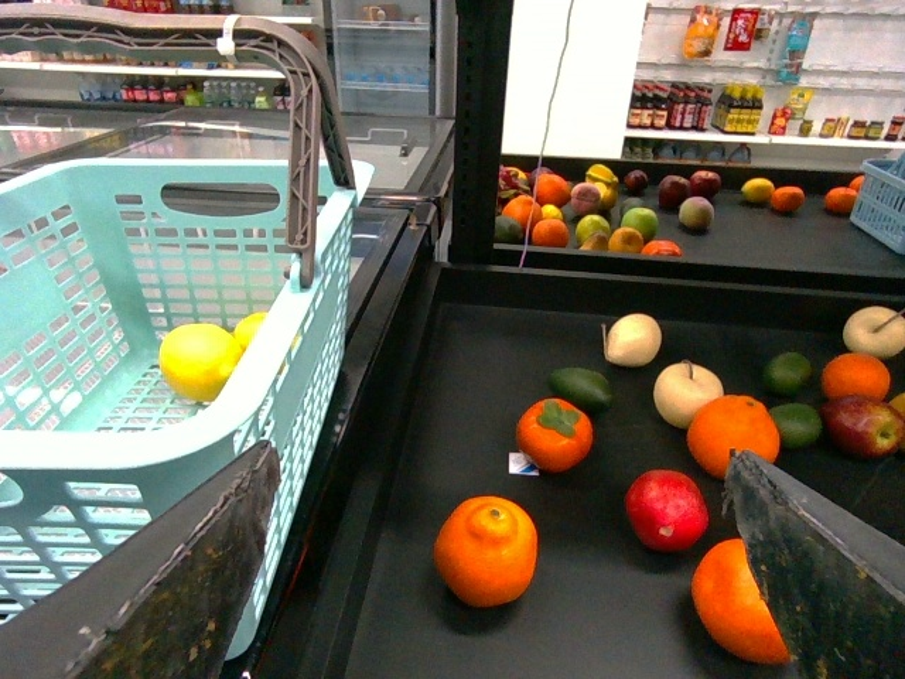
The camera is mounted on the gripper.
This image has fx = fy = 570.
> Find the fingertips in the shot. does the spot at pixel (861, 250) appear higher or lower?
In the shot, the spot at pixel (861, 250) appears higher than the fingertips.
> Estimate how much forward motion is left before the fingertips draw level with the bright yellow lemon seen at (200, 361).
31.4 cm ahead.
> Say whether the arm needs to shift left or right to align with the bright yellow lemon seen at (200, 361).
Left for the bright yellow lemon seen at (200, 361).
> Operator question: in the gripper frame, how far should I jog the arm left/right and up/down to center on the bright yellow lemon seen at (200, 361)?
The gripper should go 21.4 cm left and 17.1 cm down.
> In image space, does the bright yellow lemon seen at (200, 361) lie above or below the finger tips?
In the image, the bright yellow lemon seen at (200, 361) is above the finger tips.
